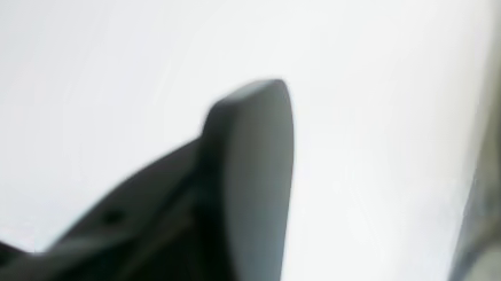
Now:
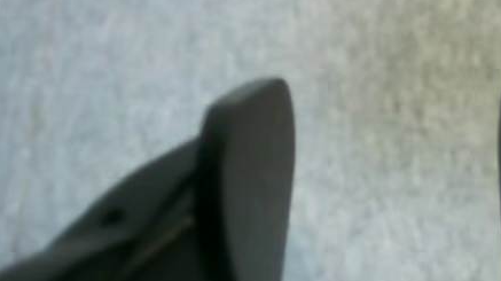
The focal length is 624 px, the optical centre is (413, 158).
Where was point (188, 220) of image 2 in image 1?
on the gripper
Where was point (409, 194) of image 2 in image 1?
out of view
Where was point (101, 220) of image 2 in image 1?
on the gripper
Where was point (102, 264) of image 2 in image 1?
on the gripper
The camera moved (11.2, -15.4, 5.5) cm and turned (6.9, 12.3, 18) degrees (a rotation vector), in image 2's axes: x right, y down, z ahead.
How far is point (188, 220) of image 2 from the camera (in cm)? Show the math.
In image 1: it moves with the camera, so can't triangulate
Depth by eye ~ 8.5 cm
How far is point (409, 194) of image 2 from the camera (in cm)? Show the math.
In image 1: out of view, so can't triangulate
Depth by eye ~ 18.5 cm
